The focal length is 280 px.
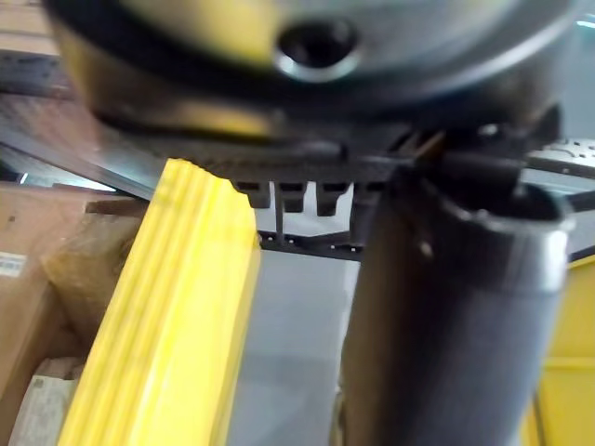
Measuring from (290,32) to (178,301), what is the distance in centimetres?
21.7

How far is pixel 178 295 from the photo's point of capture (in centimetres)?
21.5

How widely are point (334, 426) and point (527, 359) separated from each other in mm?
61

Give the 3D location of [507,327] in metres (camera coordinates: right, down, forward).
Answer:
(0.028, 0.012, 0.040)

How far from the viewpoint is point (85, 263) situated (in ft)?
1.122

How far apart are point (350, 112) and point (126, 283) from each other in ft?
0.751

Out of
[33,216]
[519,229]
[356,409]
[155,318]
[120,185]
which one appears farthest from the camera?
[120,185]

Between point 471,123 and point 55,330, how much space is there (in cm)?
50.5

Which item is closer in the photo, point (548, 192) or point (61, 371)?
point (548, 192)

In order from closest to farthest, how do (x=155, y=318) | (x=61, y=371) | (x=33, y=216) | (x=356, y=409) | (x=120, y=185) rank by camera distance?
(x=356, y=409) → (x=155, y=318) → (x=61, y=371) → (x=33, y=216) → (x=120, y=185)

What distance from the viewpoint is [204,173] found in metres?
0.254

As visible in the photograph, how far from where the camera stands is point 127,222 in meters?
0.384

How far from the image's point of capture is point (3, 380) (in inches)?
12.35

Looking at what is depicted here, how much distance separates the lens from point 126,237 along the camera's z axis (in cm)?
36.5

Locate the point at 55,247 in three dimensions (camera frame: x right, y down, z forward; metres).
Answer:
(-0.322, 0.008, 0.350)

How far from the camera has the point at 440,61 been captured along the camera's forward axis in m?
0.039

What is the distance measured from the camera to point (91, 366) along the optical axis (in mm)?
191

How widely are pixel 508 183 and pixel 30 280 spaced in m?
0.508

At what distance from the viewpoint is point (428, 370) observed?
46 millimetres

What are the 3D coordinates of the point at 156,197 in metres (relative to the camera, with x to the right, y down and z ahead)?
(-0.132, -0.037, 0.239)

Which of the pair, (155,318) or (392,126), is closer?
(392,126)

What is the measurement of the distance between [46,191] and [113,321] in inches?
15.05

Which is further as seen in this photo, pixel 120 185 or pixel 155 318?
pixel 120 185
